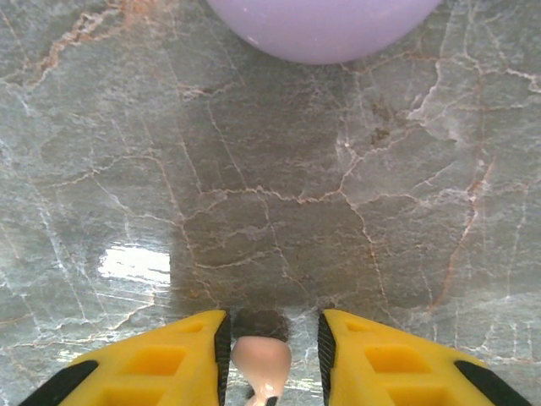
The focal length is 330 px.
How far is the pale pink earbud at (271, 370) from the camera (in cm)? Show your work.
Actual size ≈ 1.3 cm
Edges: (239, 370), (289, 370)
Size in the image = 289 − 239 = 50 px
Distance = focal length × actual size / size in the image = 330 × 1.3 / 50 = 8.6 cm
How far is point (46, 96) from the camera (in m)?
0.075
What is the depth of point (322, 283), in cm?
8.8
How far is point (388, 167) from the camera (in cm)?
7.8
